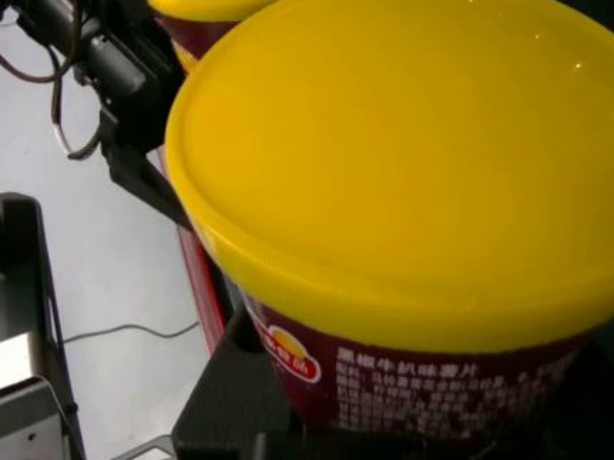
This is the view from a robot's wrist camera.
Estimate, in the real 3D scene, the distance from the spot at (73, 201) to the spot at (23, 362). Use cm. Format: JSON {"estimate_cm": 146}
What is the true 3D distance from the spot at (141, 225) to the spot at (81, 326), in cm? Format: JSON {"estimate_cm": 37}
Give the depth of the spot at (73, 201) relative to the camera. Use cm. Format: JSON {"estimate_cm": 178}
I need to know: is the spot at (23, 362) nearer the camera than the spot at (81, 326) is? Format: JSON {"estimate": true}
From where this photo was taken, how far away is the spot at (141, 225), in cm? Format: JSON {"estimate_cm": 164}
